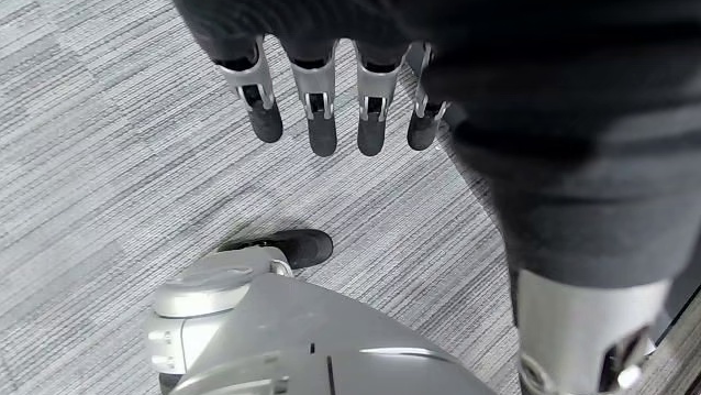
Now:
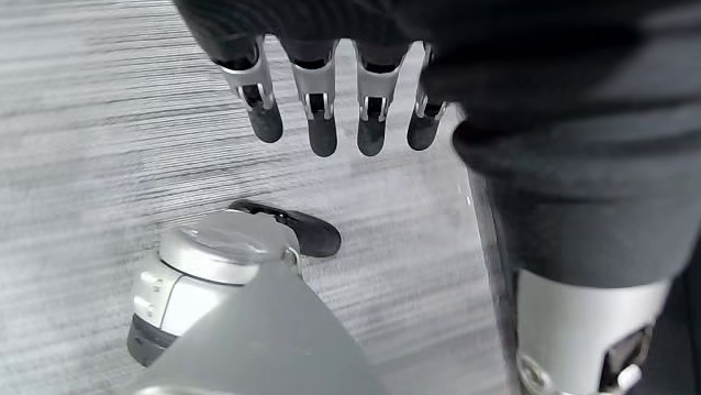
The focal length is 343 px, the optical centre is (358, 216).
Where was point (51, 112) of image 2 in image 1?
[21, 242]
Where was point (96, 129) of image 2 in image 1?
[68, 239]
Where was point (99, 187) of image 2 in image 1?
[95, 289]
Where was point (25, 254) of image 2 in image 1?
[58, 375]
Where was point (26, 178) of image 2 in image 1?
[28, 309]
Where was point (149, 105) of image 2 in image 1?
[106, 196]
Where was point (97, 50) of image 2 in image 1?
[36, 167]
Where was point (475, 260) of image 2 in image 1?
[464, 207]
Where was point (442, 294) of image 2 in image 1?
[447, 251]
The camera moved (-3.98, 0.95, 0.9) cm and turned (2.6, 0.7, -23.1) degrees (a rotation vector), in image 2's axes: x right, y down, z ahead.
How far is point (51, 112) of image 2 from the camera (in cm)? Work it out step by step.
Match in image 1: (21, 242)
Lens distortion: small
Corrected for the turn = (21, 242) rotated by (-2.6, -0.7, 23.1) degrees = (28, 121)
Disparity in x = 28 - 51 = -23 px
Pixels from centre = 28 - 358 = -330 px
Depth = (focal length * move right - pixels from centre * move ahead) / disparity = (343 * (-3.98) - (-330) * 0.9) / (-23) = (-1365.14 - (-297)) / (-23) = -1068.14 / (-23) = 46.4 cm
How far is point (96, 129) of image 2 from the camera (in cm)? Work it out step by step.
Match in image 1: (68, 239)
Lens distortion: small
Corrected for the turn = (68, 239) rotated by (-2.6, -0.7, 23.1) degrees = (73, 137)
Disparity in x = 73 - 96 = -23 px
Pixels from centre = 73 - 358 = -285 px
Depth = (focal length * move right - pixels from centre * move ahead) / disparity = (343 * (-3.98) - (-285) * 0.9) / (-23) = (-1365.14 - (-256.5)) / (-23) = -1108.64 / (-23) = 48.2 cm
